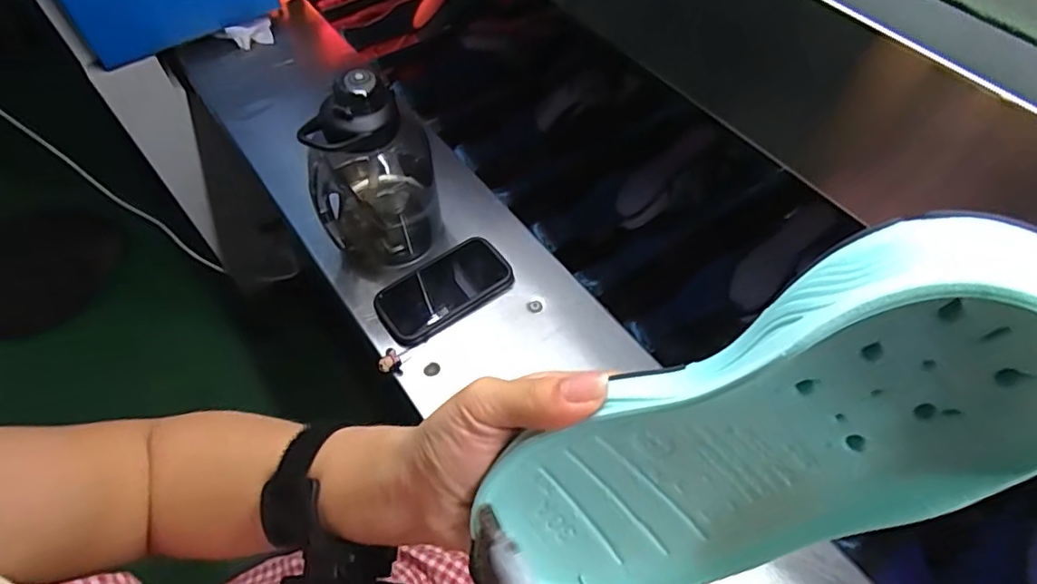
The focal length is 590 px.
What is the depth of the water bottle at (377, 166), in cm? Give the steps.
Edges: (349, 69), (394, 267)
True size across the view ≈ 22.5 cm
Size in pixels = √((394 − 349)² + (267 − 69)²) = 203 px
Distance from the camera = focal length × true size / size in pixels = 590 × 22.5 / 203 = 65.4 cm
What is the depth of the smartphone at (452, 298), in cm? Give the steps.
Edges: (384, 327), (501, 255)
True size across the view ≈ 16.0 cm
Size in pixels = √((501 − 384)² + (327 − 255)²) = 137 px
Distance from the camera = focal length × true size / size in pixels = 590 × 16.0 / 137 = 68.9 cm
